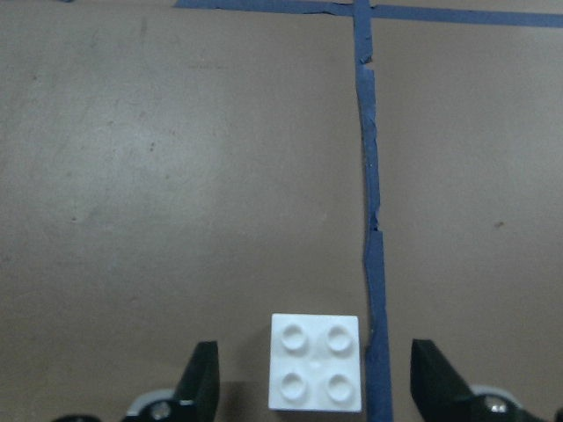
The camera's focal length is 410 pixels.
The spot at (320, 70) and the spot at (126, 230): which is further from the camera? spot at (320, 70)
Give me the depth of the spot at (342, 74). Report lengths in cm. 21.8
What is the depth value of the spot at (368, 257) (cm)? 18.2
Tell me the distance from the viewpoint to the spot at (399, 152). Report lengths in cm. 20.2
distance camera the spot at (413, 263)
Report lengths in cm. 18.2
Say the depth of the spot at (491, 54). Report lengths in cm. 22.7
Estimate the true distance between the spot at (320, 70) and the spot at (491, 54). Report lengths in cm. 9.7
